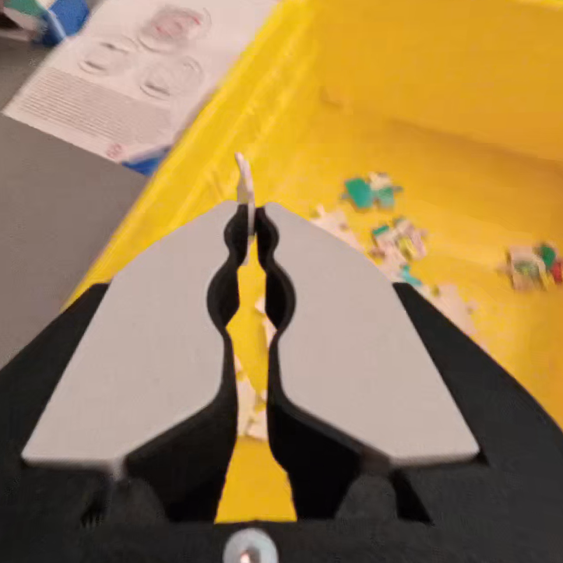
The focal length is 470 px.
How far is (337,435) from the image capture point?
70 millimetres

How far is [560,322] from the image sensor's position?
26.8 cm

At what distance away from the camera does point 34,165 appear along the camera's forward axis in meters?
0.332

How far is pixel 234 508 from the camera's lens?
0.242 metres

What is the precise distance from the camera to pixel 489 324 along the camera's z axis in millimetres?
270

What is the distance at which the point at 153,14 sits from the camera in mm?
386

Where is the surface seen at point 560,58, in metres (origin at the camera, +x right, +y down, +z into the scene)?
(0.147, -0.120, 0.246)

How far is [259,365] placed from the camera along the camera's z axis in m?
0.267

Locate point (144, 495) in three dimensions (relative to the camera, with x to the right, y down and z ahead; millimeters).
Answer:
(-18, 27, 62)

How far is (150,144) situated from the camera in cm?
33.3

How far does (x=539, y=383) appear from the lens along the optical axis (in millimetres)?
257

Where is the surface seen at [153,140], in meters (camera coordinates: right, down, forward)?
(-0.097, -0.106, 0.334)
